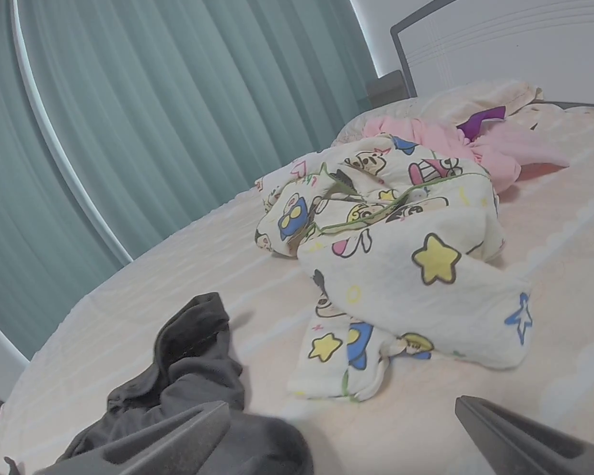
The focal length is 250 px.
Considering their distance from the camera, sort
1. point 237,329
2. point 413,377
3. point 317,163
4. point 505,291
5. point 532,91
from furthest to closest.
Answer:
point 532,91, point 317,163, point 237,329, point 413,377, point 505,291

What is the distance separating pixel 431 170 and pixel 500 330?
0.15m

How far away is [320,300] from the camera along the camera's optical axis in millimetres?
197

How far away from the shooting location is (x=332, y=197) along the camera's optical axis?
0.803ft

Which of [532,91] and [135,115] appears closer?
[532,91]

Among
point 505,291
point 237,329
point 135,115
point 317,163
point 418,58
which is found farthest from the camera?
point 135,115

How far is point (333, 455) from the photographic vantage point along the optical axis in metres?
0.09

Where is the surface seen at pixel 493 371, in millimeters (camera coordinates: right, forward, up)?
(97, 88, -64)

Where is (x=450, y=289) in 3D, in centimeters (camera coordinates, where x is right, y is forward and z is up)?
(6.7, 9.4, -2.1)

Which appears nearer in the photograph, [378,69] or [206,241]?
[206,241]

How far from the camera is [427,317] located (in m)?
0.10

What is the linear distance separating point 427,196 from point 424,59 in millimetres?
1094

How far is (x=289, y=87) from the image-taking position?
130.4 centimetres

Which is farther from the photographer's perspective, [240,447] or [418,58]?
[418,58]

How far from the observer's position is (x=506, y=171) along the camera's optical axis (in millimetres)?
189

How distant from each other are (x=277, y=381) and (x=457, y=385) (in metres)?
0.11

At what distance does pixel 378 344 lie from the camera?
0.12m

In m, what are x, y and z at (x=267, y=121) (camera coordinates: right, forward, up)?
(-0.172, 1.334, 0.633)

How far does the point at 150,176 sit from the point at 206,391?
1451 millimetres

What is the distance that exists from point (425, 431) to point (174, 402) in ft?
0.53

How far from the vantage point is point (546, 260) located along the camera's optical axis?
0.12 metres

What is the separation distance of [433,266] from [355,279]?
52 mm

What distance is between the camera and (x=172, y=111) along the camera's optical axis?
48.05 inches
